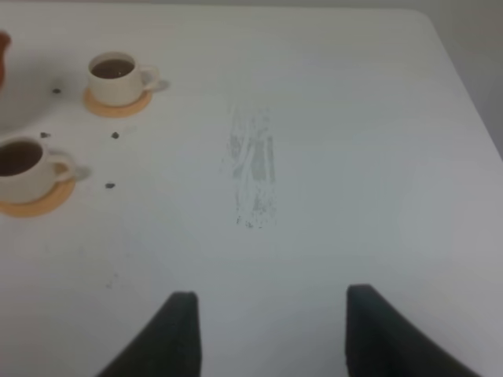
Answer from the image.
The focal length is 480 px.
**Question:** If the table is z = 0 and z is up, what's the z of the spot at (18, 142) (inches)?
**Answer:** 1.5

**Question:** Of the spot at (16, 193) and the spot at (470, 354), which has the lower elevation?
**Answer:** spot at (470, 354)

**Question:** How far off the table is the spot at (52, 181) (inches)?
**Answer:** 0.6

